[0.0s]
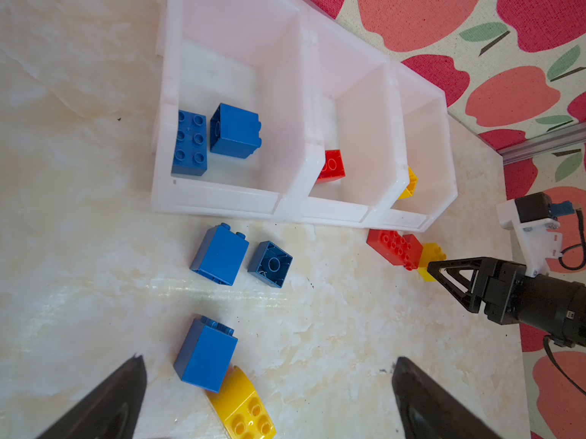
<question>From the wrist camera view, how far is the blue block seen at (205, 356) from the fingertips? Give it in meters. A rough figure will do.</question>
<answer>0.12 meters</answer>
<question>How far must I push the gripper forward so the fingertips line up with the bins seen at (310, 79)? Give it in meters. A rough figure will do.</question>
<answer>0.19 meters</answer>
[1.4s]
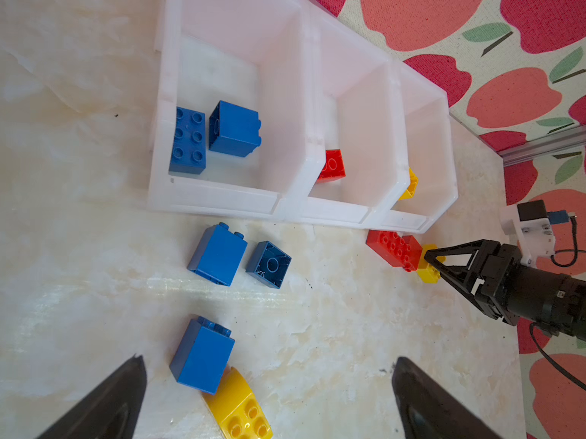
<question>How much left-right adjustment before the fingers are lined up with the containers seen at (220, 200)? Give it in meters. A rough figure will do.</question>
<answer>left: 0.04 meters</answer>
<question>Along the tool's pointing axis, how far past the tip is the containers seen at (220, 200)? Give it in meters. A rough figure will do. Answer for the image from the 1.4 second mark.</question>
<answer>0.13 meters</answer>
